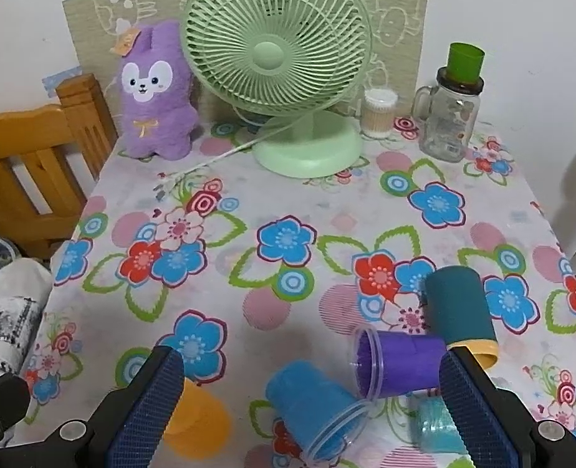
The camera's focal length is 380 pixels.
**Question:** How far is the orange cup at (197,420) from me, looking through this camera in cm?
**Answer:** 27.2cm

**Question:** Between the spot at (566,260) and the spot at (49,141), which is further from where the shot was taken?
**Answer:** the spot at (49,141)

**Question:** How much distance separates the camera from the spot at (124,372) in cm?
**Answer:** 37.7cm

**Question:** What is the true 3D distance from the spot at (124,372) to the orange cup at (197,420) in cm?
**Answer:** 15.1cm

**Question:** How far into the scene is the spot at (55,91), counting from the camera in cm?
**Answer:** 55.5cm

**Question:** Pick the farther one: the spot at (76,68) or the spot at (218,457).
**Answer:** the spot at (76,68)

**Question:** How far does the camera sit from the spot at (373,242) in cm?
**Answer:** 47.8cm

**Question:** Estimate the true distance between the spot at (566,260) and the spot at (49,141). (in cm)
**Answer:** 91.4cm

